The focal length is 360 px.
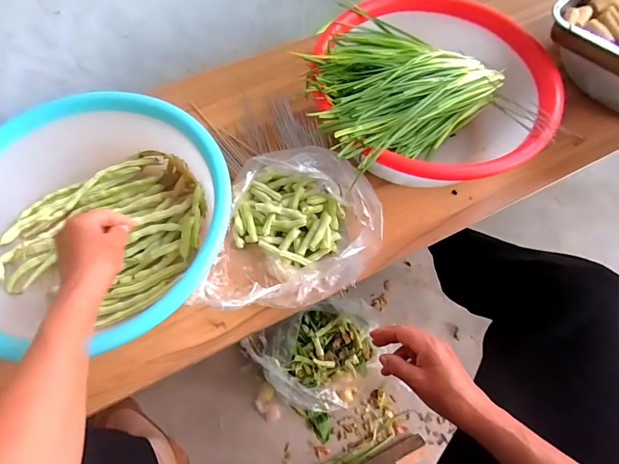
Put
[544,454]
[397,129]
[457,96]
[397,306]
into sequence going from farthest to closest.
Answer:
[397,306]
[457,96]
[397,129]
[544,454]

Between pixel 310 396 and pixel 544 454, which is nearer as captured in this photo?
pixel 544 454

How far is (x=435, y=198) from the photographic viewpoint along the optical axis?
613 mm

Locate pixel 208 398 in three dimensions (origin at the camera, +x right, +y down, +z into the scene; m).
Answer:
(-0.207, 0.340, 0.717)

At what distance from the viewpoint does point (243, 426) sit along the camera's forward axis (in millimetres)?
705

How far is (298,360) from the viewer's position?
0.684 metres

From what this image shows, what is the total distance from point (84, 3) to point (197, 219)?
21.37 inches

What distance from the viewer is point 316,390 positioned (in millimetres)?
671

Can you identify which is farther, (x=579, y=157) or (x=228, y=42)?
(x=228, y=42)

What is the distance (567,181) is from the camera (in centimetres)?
93.1

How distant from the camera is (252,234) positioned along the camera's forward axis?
0.534 meters

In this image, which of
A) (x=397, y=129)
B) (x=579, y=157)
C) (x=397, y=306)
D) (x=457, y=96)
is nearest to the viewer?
(x=397, y=129)

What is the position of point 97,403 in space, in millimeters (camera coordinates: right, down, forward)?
(-271, 219, 439)

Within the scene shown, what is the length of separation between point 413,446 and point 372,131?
600 mm

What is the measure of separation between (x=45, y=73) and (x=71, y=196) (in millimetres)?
415

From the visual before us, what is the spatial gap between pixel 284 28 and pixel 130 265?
74.5 cm

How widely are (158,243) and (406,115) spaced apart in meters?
0.406

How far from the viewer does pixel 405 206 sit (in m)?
0.617

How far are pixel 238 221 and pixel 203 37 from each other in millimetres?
580

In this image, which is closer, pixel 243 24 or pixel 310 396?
pixel 310 396

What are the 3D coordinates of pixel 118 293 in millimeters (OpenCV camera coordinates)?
(-269, 87, 488)

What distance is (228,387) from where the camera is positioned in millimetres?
720

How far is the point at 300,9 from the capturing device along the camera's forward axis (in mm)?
929
